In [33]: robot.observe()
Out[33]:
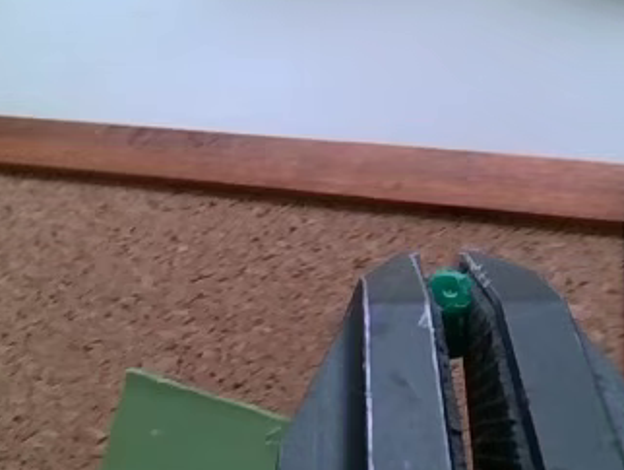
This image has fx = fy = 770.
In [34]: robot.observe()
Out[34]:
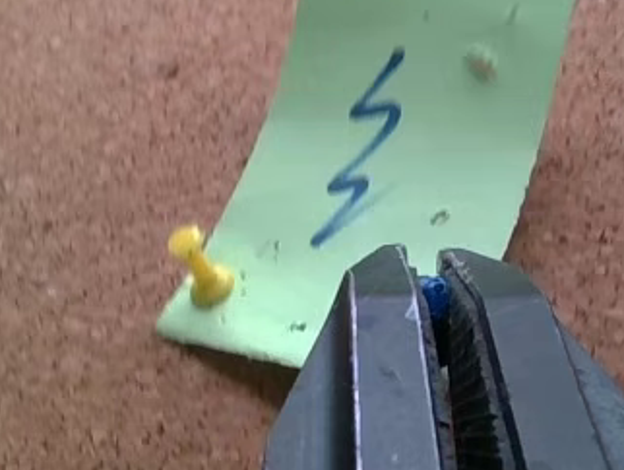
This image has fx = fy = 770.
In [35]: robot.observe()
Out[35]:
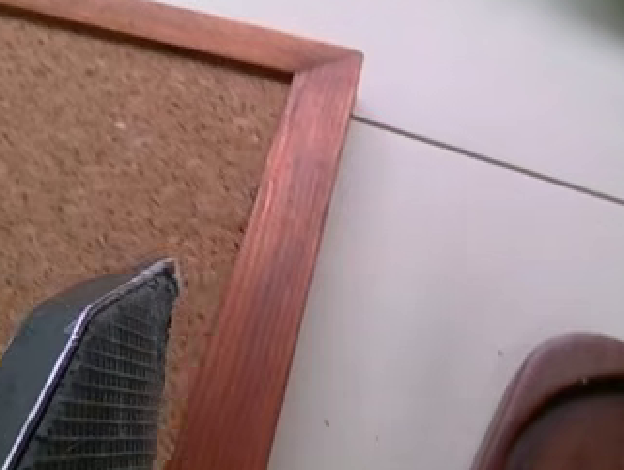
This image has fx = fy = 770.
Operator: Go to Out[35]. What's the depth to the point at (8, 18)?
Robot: From the lens, the point at (8, 18) is about 221 millimeters away.
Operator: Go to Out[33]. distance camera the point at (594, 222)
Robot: The estimated depth of the point at (594, 222) from the camera is 163 millimeters.
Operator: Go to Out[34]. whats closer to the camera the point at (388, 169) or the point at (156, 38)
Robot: Depth-wise, of the point at (388, 169) and the point at (156, 38), the nearer is the point at (388, 169).
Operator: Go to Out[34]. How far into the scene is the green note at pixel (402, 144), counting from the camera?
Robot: The distance from the camera to the green note at pixel (402, 144) is 131 millimeters.
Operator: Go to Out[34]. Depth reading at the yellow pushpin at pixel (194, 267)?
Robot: The yellow pushpin at pixel (194, 267) is at a depth of 122 millimeters.
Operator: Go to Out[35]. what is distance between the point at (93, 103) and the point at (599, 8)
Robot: Measured point to point, the point at (93, 103) and the point at (599, 8) are 210 millimeters apart.
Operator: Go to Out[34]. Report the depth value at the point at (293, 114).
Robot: The depth at the point at (293, 114) is 139 millimeters.
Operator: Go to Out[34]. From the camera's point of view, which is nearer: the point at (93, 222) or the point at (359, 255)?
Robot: Depth-wise, of the point at (93, 222) and the point at (359, 255), the nearer is the point at (359, 255).
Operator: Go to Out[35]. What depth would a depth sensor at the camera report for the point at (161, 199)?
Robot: The depth at the point at (161, 199) is 187 millimeters.
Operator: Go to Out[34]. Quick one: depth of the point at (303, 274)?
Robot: The point at (303, 274) lies at roughly 124 millimeters from the camera.
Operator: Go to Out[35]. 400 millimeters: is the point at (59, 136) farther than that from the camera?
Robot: No
